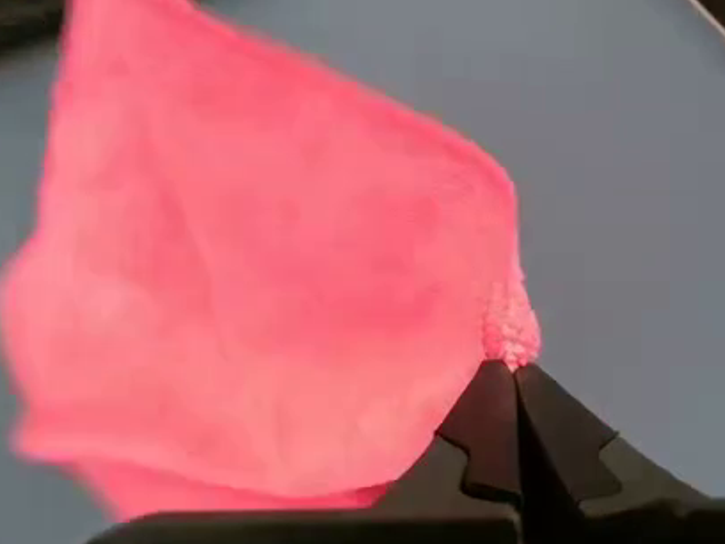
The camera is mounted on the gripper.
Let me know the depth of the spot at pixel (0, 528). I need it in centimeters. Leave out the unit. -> 33
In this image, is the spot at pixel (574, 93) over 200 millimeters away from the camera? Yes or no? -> yes
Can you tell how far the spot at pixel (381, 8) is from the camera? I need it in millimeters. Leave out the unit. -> 499
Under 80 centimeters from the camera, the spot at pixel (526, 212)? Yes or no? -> yes
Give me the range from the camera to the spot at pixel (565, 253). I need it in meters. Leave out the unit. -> 0.35
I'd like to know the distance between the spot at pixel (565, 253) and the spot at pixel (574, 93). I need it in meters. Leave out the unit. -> 0.14
